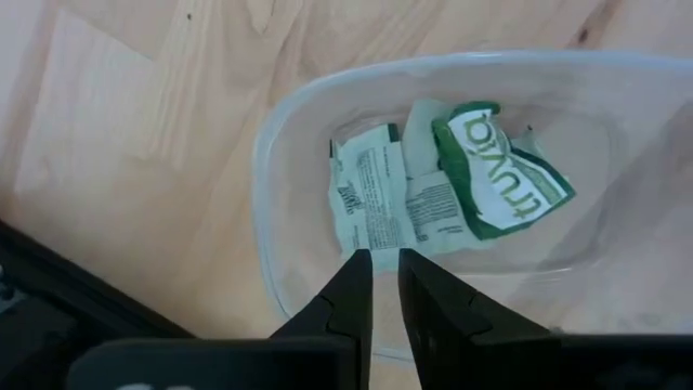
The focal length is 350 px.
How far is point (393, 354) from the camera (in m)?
0.173
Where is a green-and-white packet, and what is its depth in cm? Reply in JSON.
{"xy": [511, 189], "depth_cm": 11.9}
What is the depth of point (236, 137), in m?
0.158
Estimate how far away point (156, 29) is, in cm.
14.9
